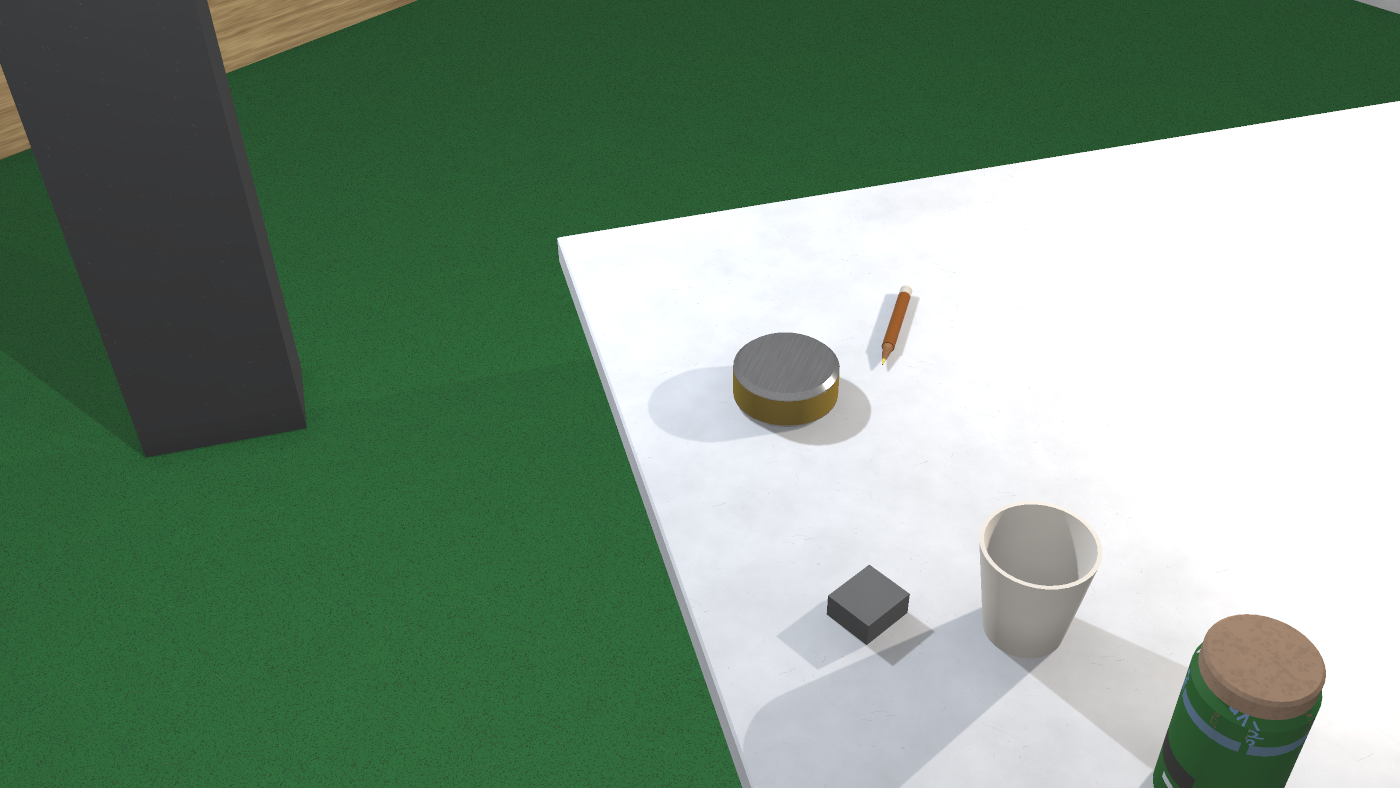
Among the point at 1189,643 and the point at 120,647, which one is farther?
the point at 120,647

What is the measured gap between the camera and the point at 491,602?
1.902 metres

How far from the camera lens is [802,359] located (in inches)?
43.65

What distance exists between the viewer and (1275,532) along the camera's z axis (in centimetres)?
100.6

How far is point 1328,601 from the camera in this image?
955 mm

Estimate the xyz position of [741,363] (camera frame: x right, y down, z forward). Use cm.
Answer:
(3.3, -2.4, 110.6)

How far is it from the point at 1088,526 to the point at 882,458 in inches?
8.12

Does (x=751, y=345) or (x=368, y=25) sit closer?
(x=751, y=345)

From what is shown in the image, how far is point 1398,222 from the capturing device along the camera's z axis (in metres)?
1.309

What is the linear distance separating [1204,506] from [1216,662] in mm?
297

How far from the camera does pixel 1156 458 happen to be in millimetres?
1067

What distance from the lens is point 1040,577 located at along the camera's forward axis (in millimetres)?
945

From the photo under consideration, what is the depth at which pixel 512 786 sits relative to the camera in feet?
5.506

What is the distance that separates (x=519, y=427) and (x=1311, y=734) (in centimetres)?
147.3

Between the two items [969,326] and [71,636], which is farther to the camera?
[71,636]

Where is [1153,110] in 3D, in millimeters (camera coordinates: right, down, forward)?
(951, -594, 2914)

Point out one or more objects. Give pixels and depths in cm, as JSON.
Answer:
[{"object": "can", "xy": [786, 379], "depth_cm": 109.0}, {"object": "block", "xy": [868, 604], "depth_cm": 93.3}]

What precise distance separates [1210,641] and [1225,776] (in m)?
0.078
